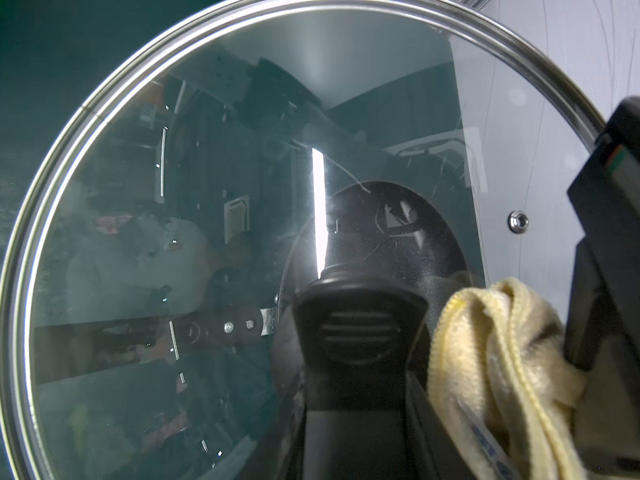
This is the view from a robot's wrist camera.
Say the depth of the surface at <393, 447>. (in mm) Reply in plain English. In this image, the depth of the surface at <393, 447> is roughly 73 millimetres.
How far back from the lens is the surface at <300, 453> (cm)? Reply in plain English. The distance from the camera to the surface at <300, 453> is 7.6 centimetres.
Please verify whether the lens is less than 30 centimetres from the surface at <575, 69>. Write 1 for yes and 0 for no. 0
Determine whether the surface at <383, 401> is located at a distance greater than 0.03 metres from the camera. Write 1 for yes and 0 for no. 1
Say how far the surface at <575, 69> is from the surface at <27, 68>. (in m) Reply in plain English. The segment joining the surface at <575, 69> and the surface at <27, 68> has a length of 0.782 metres.
